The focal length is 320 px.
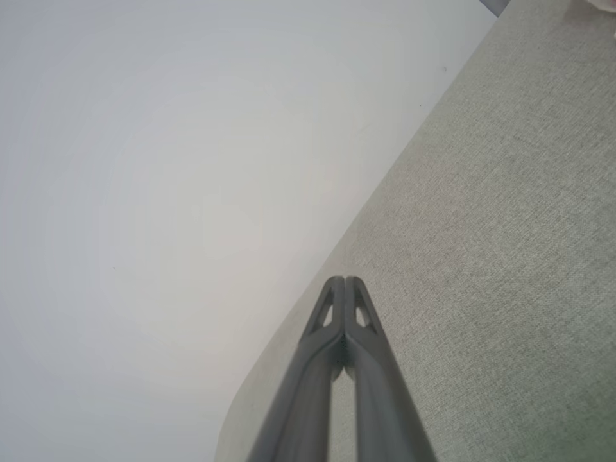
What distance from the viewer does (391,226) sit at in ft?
1.02

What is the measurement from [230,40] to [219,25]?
2.3cm

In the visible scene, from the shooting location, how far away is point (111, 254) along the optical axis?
59.7 centimetres

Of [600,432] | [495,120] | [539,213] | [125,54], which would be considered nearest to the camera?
[600,432]

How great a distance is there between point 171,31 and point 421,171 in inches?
15.73

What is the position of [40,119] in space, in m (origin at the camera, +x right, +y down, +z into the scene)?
(-0.386, -0.161, 0.487)

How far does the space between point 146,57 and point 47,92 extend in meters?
0.15

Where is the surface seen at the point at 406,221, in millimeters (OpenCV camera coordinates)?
(91, -8, 287)

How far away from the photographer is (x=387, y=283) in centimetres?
26.8

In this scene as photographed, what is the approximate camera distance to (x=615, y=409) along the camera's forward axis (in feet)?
0.34

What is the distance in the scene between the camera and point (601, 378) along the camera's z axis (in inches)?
4.35

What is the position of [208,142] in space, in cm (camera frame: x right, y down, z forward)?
(-15.7, -14.1, 52.4)

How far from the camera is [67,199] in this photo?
545 millimetres

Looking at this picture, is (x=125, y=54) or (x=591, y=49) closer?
(x=591, y=49)

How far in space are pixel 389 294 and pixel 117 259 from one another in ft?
1.74

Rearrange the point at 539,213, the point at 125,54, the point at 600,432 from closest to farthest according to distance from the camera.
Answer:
the point at 600,432 < the point at 539,213 < the point at 125,54

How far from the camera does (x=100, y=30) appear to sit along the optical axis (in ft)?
1.45

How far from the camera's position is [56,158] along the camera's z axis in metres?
0.52

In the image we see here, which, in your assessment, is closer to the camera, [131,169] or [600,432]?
[600,432]

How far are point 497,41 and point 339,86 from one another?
256 millimetres

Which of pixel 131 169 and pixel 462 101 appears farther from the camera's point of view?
pixel 131 169

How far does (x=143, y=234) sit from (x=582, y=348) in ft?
2.00

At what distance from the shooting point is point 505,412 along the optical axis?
0.459 feet
